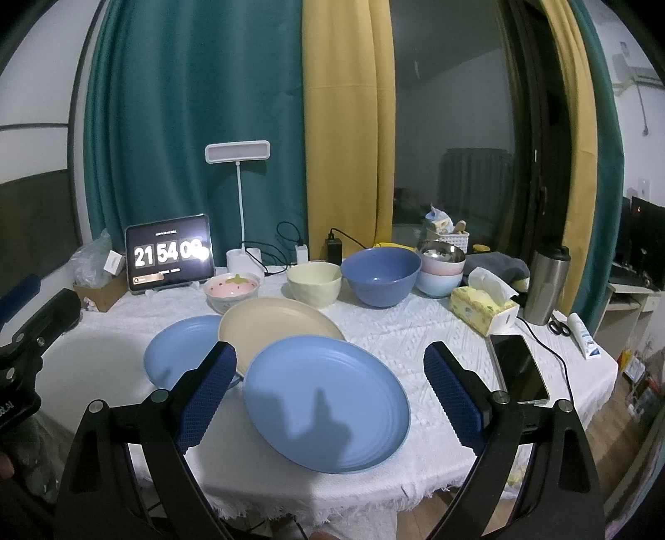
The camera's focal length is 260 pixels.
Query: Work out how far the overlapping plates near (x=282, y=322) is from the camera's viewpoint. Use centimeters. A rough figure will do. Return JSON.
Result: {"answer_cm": 41}
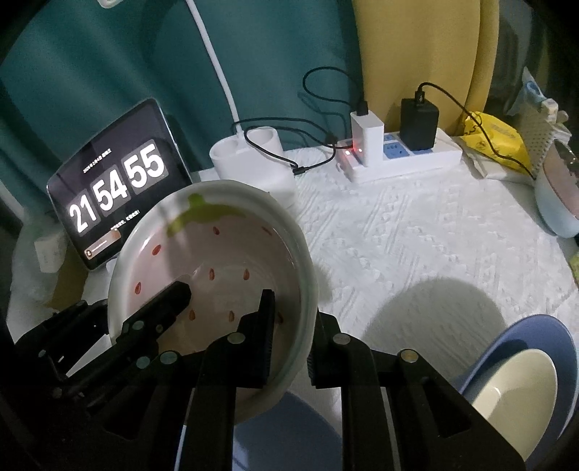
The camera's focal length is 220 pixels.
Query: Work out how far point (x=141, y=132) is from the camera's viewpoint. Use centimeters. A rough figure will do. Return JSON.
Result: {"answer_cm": 23}
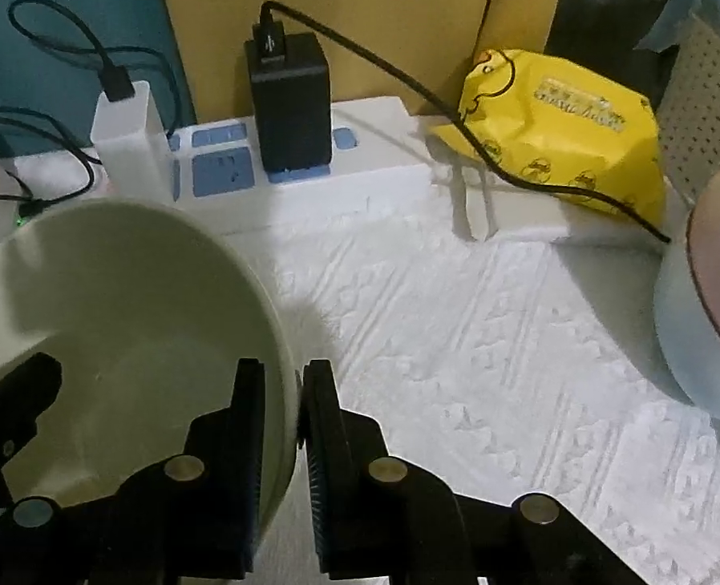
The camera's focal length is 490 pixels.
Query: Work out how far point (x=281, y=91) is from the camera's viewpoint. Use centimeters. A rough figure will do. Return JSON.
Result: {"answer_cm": 22}
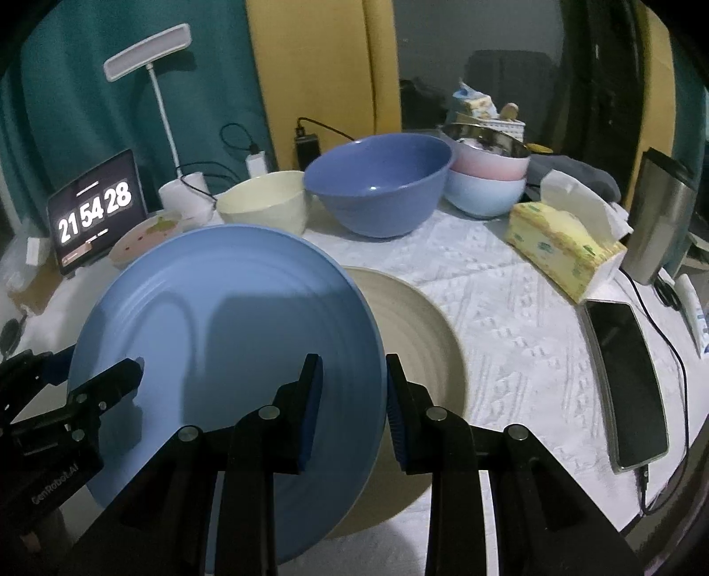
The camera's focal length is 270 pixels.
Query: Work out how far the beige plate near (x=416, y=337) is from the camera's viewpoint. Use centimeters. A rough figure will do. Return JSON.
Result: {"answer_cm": 18}
